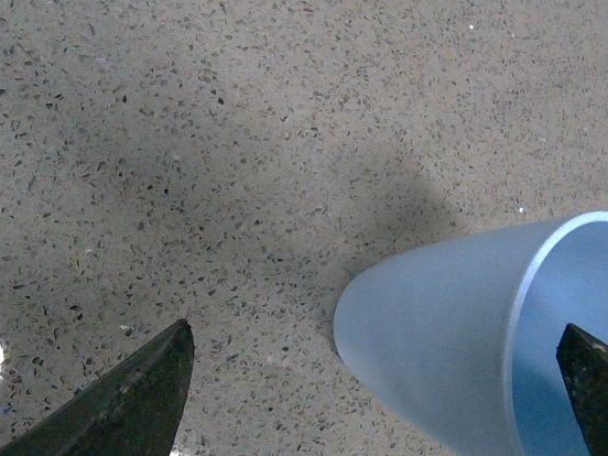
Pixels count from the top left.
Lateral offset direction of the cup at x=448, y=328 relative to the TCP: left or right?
right
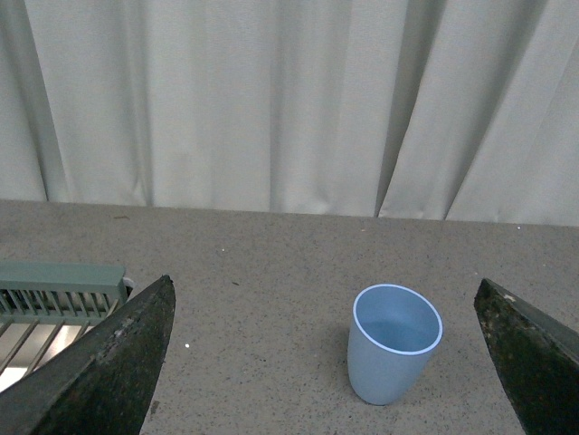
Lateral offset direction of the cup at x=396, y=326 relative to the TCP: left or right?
right
